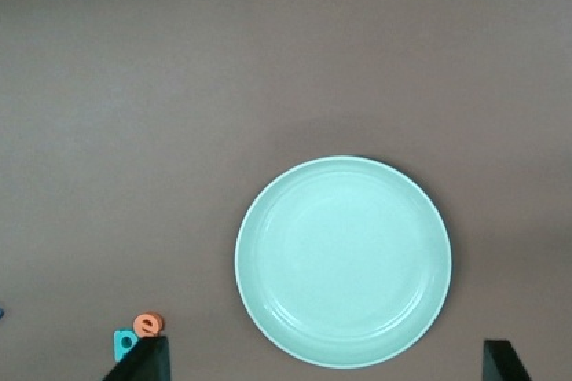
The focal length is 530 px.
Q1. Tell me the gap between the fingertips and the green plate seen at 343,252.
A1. The gap from the gripper tips to the green plate seen at 343,252 is around 34.5 cm.

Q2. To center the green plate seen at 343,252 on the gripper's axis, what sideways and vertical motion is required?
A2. To center the green plate seen at 343,252 on the tool axis, the gripper moves 0.8 cm left and 7.0 cm down.

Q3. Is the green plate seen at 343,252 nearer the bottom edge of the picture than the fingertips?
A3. No.

